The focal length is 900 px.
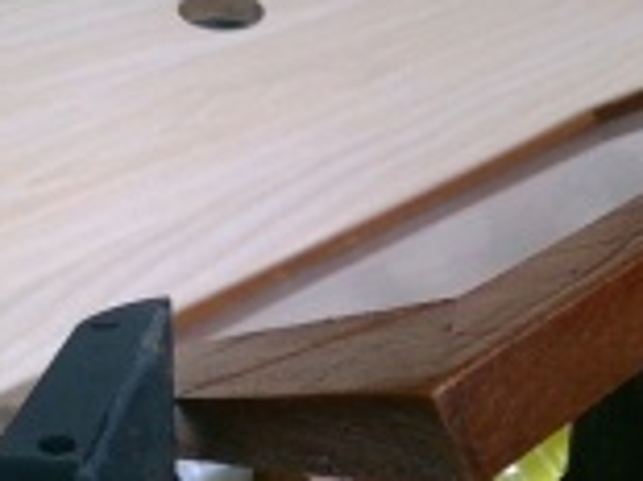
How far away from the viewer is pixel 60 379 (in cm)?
8.4

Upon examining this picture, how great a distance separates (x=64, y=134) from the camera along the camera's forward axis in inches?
16.73

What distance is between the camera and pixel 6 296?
340 millimetres

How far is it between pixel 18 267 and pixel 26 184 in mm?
54

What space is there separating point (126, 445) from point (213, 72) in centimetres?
41.6

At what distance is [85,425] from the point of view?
76 millimetres

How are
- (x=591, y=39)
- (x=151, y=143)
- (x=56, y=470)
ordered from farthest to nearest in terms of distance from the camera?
(x=591, y=39) > (x=151, y=143) > (x=56, y=470)

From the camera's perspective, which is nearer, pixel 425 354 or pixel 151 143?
pixel 425 354

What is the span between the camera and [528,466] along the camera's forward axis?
25.1cm

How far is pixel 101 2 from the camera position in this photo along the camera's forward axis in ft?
1.734

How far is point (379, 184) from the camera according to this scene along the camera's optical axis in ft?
1.369

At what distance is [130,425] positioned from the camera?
0.081m

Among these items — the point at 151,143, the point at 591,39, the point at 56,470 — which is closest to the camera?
the point at 56,470

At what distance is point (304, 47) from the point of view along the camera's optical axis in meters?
0.510

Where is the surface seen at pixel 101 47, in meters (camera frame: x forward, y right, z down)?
(0.490, -0.117, -0.102)

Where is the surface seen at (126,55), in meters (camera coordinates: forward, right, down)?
(0.485, -0.103, -0.096)

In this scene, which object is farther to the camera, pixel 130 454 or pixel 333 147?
pixel 333 147

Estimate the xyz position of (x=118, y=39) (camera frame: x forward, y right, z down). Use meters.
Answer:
(0.497, -0.110, -0.108)

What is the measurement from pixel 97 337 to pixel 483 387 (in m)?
0.044

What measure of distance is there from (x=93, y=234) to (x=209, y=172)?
0.066 m

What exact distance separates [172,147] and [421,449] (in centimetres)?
36.7

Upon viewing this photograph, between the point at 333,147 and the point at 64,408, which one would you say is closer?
the point at 64,408

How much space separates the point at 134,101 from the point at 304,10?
0.456 ft
